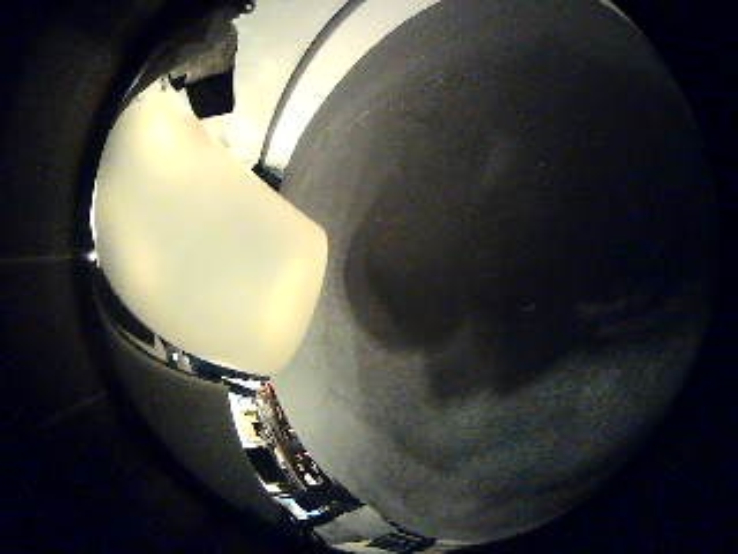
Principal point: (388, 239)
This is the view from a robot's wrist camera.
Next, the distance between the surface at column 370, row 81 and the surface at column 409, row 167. Straight line: 22.1 centimetres.
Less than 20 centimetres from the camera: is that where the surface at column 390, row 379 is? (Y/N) Y
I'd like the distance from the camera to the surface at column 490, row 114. Roughly 6.7 centimetres.
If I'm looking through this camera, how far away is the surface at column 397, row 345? Roughly 7.1 centimetres.
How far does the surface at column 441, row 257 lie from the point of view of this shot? About 6.9 centimetres from the camera.
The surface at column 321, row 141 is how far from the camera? 26.1 centimetres from the camera.
